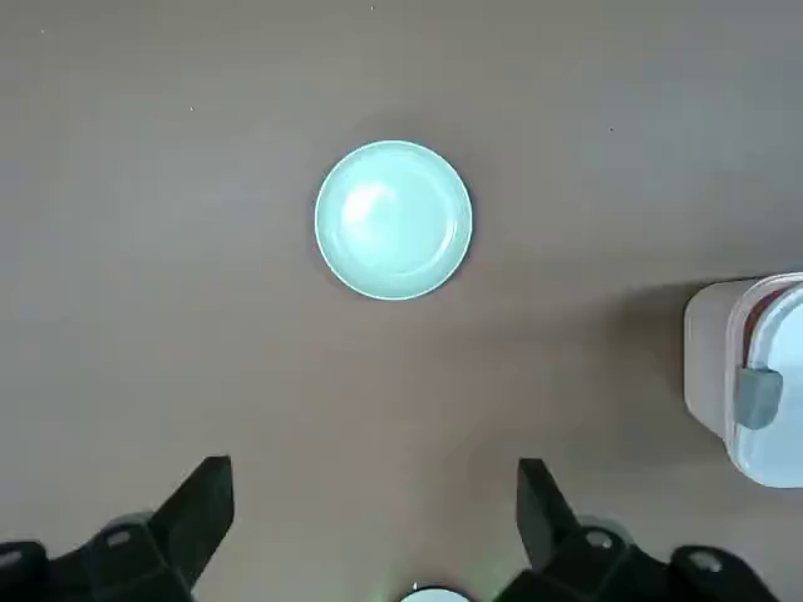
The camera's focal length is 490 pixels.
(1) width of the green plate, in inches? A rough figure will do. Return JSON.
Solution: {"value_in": 8}
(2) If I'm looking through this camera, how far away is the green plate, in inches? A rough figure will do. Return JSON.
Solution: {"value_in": 25}
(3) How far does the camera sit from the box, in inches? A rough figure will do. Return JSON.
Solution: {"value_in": 22}
